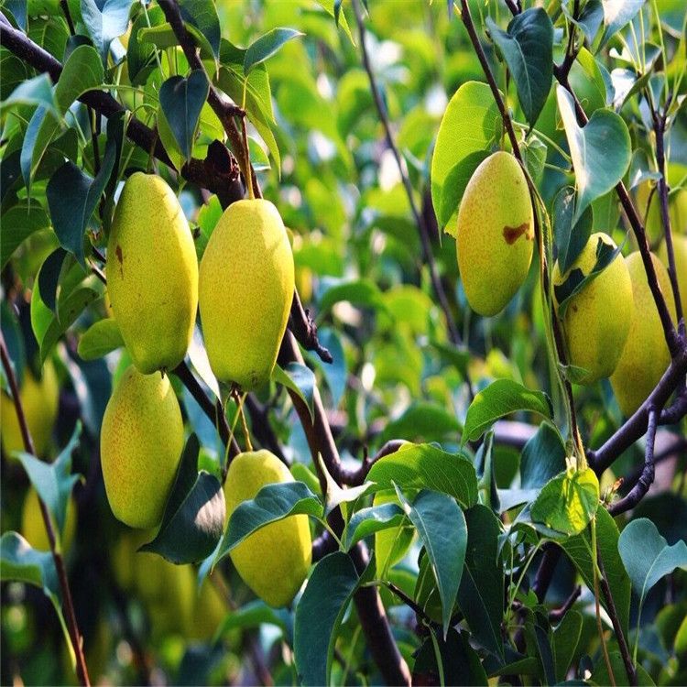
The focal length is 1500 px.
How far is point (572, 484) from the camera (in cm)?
86.0
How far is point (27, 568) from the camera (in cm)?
113.1
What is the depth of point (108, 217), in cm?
89.3
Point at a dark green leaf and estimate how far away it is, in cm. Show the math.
Location: (440, 542)
Edges: (429, 491), (445, 636)
Apparent size = √((445 - 429)² + (636 - 491)²) = 146 px
Real size ≈ 8.0 cm
Depth = focal length × real size / apparent size = 1500 × 8.0 / 146 = 82.2 cm
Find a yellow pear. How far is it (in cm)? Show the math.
Location: (153, 273)
Edges: (144, 174), (158, 368)
Apparent size = √((158 - 144)² + (368 - 174)²) = 195 px
Real size ≈ 11.2 cm
Depth = focal length × real size / apparent size = 1500 × 11.2 / 195 = 86.2 cm
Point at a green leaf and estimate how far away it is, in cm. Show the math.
Location: (482, 579)
Edges: (478, 504), (487, 648)
Apparent size = √((487 - 478)² + (648 - 504)²) = 144 px
Real size ≈ 8.5 cm
Depth = focal length × real size / apparent size = 1500 × 8.5 / 144 = 88.5 cm
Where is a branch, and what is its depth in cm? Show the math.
Location: (645, 474)
Edges: (624, 512), (657, 413)
Apparent size = √((657 - 624)² + (512 - 413)²) = 104 px
Real size ≈ 6.5 cm
Depth = focal length × real size / apparent size = 1500 × 6.5 / 104 = 93.8 cm
